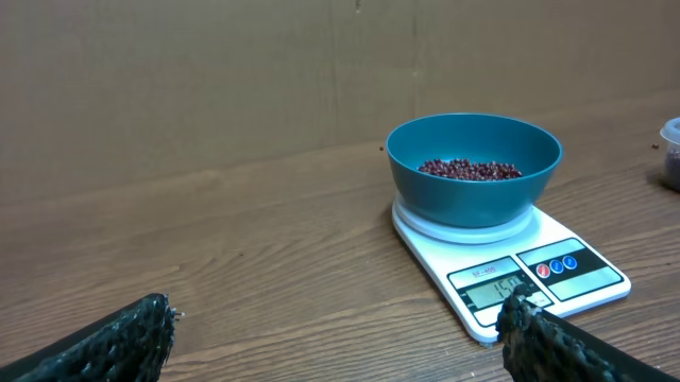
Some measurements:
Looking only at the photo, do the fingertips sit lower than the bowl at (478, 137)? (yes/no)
Yes.
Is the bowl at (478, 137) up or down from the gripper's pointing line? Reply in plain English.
To aim directly at the bowl at (478, 137), the end effector must shift, in its own frame, down.
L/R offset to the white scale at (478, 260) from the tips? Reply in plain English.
The arm's lateral step to align the jaws with the white scale at (478, 260) is 12.5 cm right.
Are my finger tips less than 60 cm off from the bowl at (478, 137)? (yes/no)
Yes
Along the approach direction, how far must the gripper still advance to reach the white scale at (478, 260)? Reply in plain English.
Depth-wise, along the approach, the white scale at (478, 260) lies in front of the fingers by 18.4 cm.
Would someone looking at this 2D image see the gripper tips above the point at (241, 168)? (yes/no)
No.
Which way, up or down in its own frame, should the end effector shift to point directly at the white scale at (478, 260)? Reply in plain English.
In the gripper's frame, pointing straight at the white scale at (478, 260) requires the gripper to move down.
